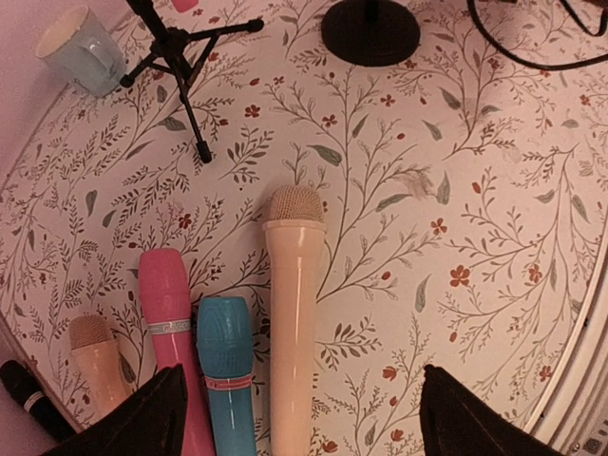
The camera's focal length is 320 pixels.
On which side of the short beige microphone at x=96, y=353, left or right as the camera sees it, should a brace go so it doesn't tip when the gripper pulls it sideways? right
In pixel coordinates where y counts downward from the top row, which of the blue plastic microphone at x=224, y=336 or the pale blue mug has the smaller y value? the pale blue mug
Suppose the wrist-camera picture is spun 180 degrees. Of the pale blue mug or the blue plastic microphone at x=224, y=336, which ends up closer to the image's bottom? the pale blue mug
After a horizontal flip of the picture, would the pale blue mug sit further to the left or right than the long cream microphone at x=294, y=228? right
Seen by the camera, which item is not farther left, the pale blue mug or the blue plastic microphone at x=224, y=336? the blue plastic microphone
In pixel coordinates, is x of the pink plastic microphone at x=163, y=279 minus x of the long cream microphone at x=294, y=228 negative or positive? negative
